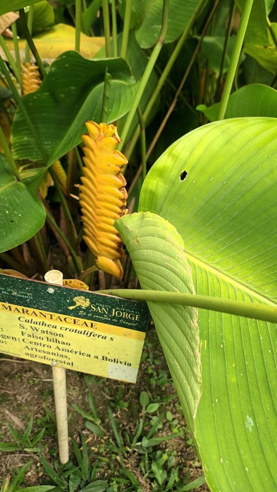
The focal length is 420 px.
Can u tell how long the yellow inflorescence near column 103, row 195 is
Roughly is fine. Tell me briefly.
Roughly 9 inches at its longest.
What width must the gripper clear to close on the yellow inflorescence near column 103, row 195? Roughly is fine. Tell me briefly.
About 3 inches across.
How far away does the yellow inflorescence near column 103, row 195 sit from the point where this was shot? Roughly is fine. Tell me briefly.
It's roughly 26 inches from the lens.
